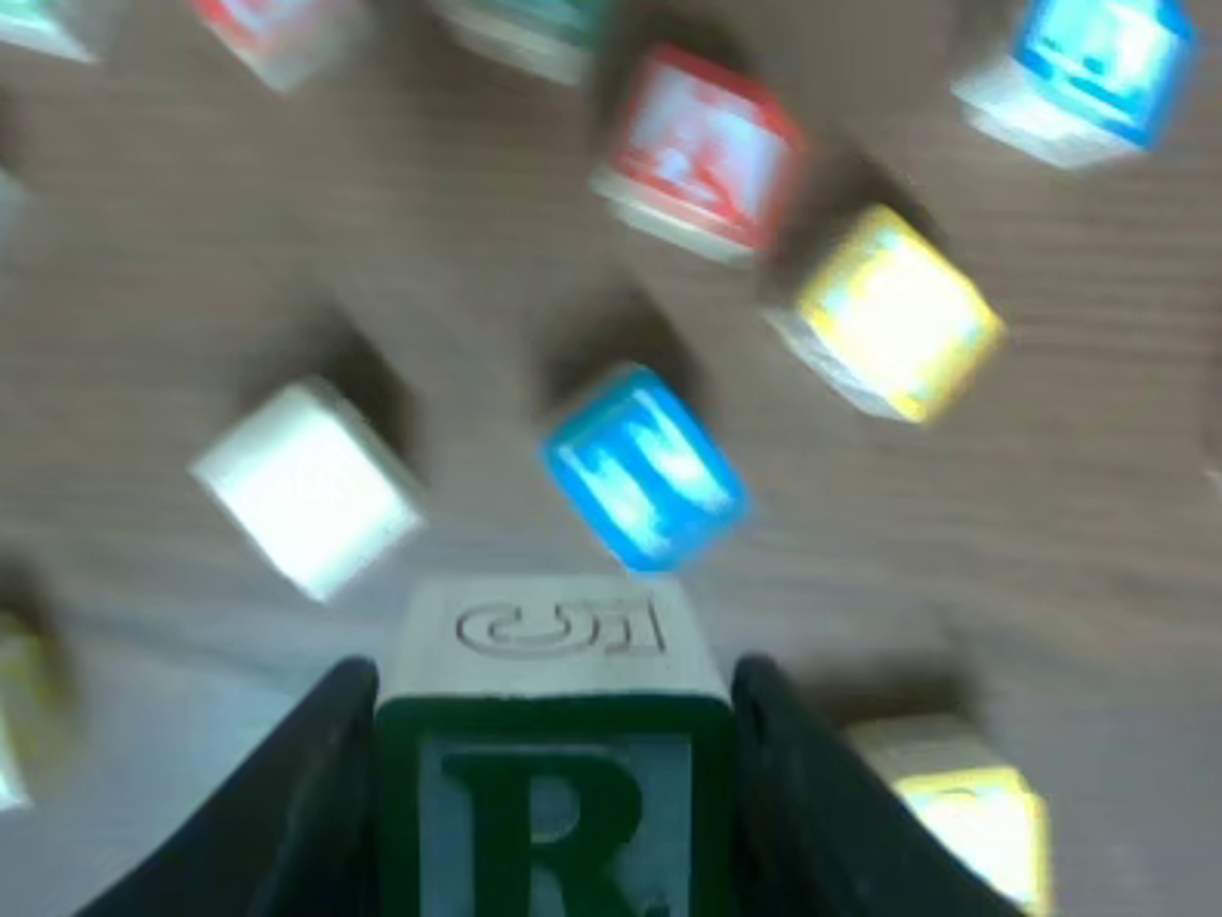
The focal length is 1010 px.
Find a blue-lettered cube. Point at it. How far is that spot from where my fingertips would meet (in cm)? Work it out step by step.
Where the fingertips would meet: pixel (526, 718), depth ~ 9.5 cm
Blue-lettered cube: pixel (643, 473), depth ~ 21.1 cm
Forward = object depth - fingertip depth = 21.1 - 9.5 = 11.6 cm
Right of the fingertips ~ 2.3 cm
Down from the fingertips ~ -1.0 cm
Distance = sqrt(forward**2 + right**2 + down**2) = sqrt(11.6**2 + 2.3**2 + (-1.0)**2) = 11.9 cm
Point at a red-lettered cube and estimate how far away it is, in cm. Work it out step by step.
Location: (698, 174)
Edges: (625, 124), (787, 193)
Apparent span = sqrt((787 - 625)**2 + (193 - 124)**2) = 176 px
Actual span ~ 3.7 cm
Depth = focal length * actual span / apparent span = 1010 * 3.7 / 176 = 21.2 cm
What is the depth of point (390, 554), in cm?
23.9
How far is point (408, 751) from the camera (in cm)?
7.7
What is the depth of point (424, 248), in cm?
23.7
